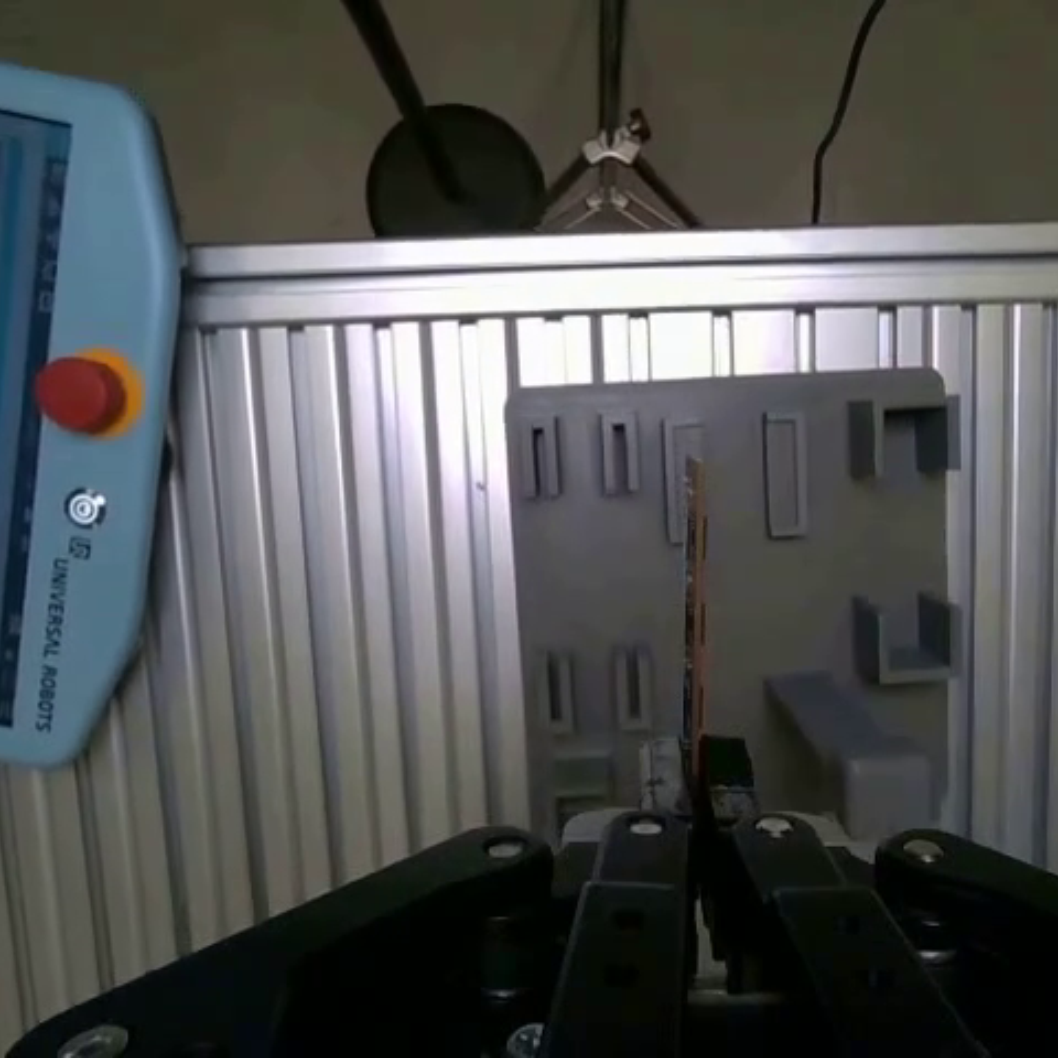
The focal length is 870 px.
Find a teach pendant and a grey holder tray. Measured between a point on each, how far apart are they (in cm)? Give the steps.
Teach pendant: pixel (5, 441), depth: about 36.8 cm
Grey holder tray: pixel (825, 644), depth: about 42.1 cm
Gap across the image: about 37.3 cm
Depth gap = 42.1 - 36.8 = 5.3 cm
Straight-line distance = sqrt(gap across the image^2 + depth gap^2) = sqrt(37.3^2 + 5.3^2) = 37.7 cm
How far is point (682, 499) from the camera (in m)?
0.407
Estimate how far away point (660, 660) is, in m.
0.418
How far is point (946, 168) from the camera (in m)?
1.173
